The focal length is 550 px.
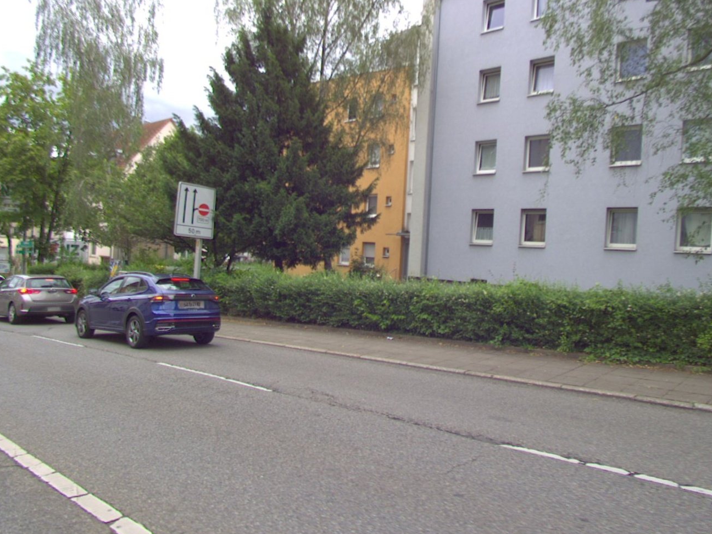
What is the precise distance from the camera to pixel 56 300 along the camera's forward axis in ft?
53.6

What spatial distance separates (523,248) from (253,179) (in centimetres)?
1011

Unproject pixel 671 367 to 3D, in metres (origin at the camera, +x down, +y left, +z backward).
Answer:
(1.56, -5.06, -8.80)

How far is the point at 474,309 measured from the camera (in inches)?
436

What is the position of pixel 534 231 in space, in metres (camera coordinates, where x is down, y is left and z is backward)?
(-1.33, -6.77, -20.69)

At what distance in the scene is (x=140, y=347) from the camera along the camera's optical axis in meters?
10.8

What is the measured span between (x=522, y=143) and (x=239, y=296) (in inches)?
466

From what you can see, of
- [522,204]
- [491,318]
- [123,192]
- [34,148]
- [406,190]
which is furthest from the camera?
[34,148]

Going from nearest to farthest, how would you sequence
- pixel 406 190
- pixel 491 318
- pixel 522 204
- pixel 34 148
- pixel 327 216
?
pixel 491 318 < pixel 327 216 < pixel 522 204 < pixel 406 190 < pixel 34 148

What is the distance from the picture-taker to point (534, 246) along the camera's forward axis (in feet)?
66.9

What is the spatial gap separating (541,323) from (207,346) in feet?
22.5

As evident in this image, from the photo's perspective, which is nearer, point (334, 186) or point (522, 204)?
point (334, 186)

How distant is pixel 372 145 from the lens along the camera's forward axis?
64.7ft

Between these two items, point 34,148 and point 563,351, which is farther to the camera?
point 34,148

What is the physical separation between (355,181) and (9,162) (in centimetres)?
2217

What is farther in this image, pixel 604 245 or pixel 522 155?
pixel 522 155

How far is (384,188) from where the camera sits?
98.5 ft

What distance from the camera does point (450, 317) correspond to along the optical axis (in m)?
11.6

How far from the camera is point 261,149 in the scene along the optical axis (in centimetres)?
1718

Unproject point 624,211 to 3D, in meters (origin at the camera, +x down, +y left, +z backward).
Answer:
(-1.81, -9.09, -18.42)

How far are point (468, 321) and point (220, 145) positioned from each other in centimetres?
1094

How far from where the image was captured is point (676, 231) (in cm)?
1705

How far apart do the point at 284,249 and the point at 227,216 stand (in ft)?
7.08
